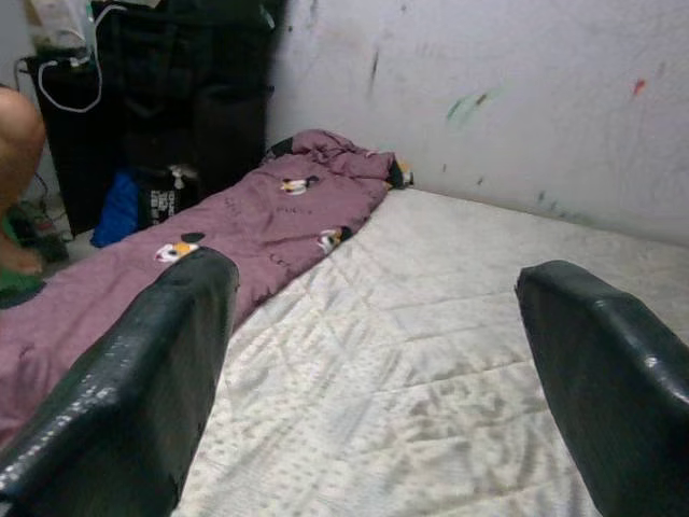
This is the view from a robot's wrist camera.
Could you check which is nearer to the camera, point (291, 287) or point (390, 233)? Point (291, 287)
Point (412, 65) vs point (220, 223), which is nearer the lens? Point (220, 223)
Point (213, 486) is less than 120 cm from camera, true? Yes
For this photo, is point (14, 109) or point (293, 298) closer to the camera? Point (293, 298)
